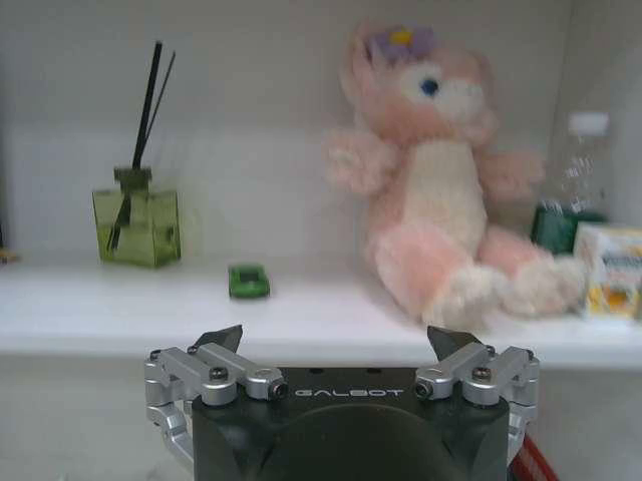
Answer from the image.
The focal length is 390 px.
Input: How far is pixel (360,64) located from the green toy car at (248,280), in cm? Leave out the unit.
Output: 24.5
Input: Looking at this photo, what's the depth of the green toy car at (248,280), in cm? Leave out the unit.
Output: 38.0
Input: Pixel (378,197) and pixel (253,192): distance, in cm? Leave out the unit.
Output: 19.5
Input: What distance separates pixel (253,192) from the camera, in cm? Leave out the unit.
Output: 51.8
